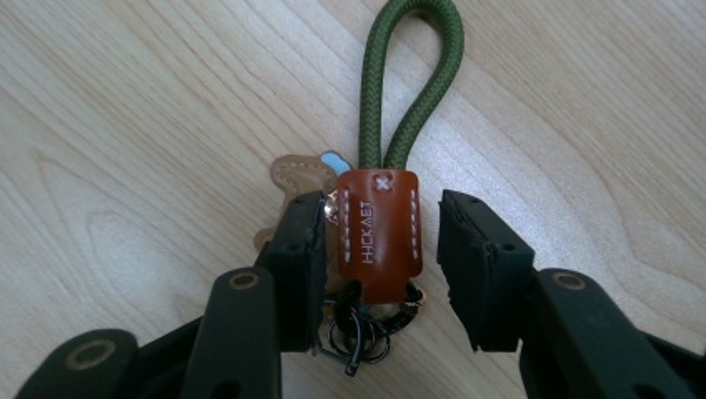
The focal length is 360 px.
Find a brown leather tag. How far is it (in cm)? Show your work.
Pixel: (378, 192)
Edges: (380, 170), (380, 303)
Apparent size = 303 − 170 = 133 px
Actual size ≈ 3.9 cm
Distance from the camera = focal length × actual size ÷ apparent size = 360 × 3.9 ÷ 133 = 10.6 cm
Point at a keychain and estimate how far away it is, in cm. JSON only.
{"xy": [373, 226], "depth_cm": 10.6}
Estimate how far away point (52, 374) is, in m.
0.05
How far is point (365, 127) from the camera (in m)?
0.12
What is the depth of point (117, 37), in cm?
13.0
